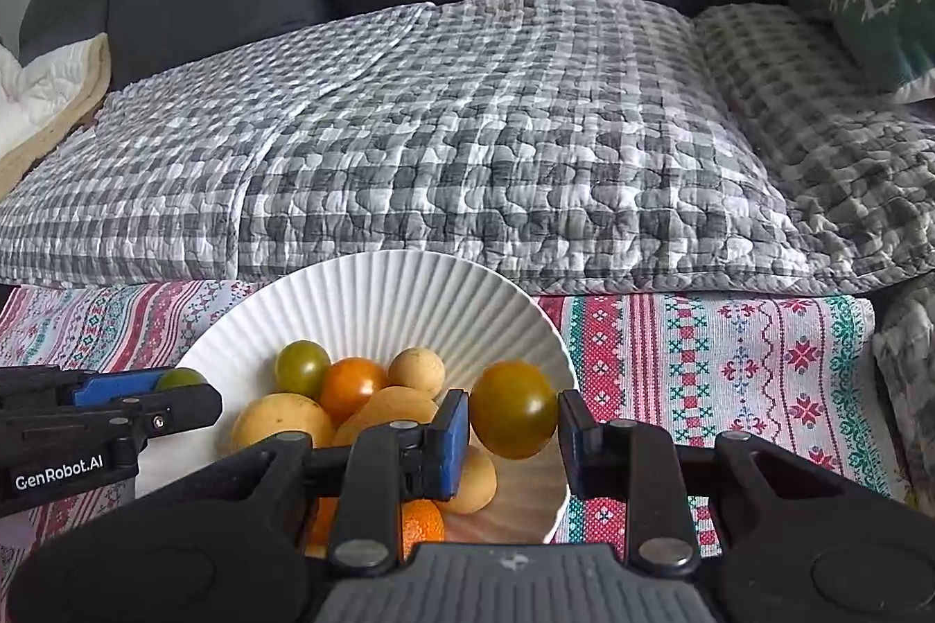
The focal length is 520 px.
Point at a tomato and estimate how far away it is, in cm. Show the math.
Position in the image: (514, 404)
Edges: (509, 361), (517, 459)
Apparent size = √((517 - 509)² + (459 - 361)²) = 98 px
Real size ≈ 2.8 cm
Depth = focal length × real size / apparent size = 520 × 2.8 / 98 = 14.9 cm
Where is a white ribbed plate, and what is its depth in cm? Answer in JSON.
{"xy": [368, 303], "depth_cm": 26.5}
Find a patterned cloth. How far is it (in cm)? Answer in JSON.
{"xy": [698, 366], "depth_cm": 22.5}
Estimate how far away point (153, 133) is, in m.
0.43
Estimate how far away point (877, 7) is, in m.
0.26
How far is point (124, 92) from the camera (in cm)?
72.2
